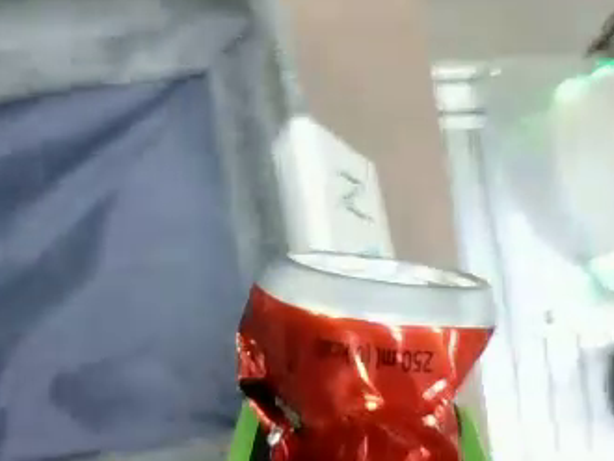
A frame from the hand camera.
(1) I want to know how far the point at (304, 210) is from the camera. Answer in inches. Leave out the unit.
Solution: 11.7
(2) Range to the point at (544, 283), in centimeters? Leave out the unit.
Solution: 52.5
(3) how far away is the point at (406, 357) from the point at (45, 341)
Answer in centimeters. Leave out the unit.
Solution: 28.0
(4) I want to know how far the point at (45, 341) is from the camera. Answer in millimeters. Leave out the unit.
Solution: 347
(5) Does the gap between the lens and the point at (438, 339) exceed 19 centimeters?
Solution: no
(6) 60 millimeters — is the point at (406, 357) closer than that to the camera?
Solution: no
